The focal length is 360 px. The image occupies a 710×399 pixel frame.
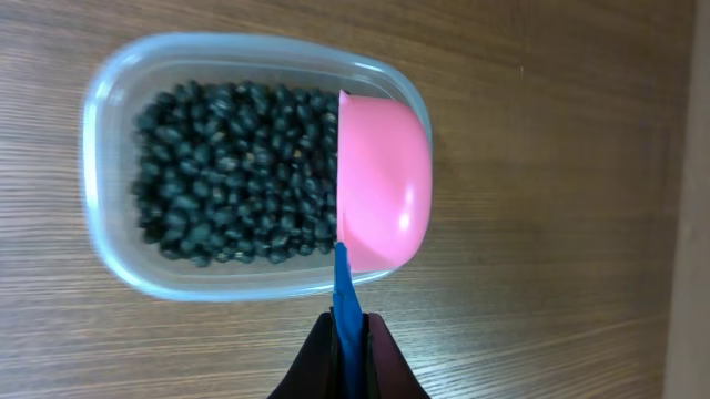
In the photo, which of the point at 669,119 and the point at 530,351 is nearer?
the point at 530,351

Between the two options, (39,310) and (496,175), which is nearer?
(39,310)

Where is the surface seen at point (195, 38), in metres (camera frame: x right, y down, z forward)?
(-0.065, -0.068, 0.150)

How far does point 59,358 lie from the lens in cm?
20.1

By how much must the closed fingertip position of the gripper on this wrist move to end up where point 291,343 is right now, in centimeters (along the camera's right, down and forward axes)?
(-4.2, 6.6, 15.7)

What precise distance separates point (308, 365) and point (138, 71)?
0.458 ft

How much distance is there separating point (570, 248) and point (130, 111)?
0.381 m

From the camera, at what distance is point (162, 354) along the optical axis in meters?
0.221

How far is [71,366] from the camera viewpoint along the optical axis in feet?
0.667

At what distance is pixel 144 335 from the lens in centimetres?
21.6

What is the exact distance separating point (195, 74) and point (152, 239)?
0.262 feet

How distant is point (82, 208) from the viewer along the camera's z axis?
200 mm

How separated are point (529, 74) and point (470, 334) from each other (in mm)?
235

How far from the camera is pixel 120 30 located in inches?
7.90

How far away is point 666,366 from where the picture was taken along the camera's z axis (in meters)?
0.429

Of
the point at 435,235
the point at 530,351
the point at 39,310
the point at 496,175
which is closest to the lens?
the point at 39,310

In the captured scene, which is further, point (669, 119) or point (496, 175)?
point (669, 119)

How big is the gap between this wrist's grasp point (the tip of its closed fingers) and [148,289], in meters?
0.102

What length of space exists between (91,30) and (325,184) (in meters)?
0.154

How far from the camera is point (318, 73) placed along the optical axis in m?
0.181

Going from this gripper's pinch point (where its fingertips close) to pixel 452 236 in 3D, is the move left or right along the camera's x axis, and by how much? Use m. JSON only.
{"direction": "right", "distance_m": 0.084}

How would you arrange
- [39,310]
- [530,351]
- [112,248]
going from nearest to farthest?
[112,248] → [39,310] → [530,351]

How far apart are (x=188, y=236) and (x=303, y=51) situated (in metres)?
0.104

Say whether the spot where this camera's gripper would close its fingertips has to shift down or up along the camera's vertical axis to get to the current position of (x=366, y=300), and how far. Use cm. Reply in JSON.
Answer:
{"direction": "down", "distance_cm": 4.2}

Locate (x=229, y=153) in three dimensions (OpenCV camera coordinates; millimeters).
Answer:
(-59, -22, 174)

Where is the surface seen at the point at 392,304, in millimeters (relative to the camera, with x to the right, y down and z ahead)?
(32, 82, 280)

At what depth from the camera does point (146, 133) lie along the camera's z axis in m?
0.171
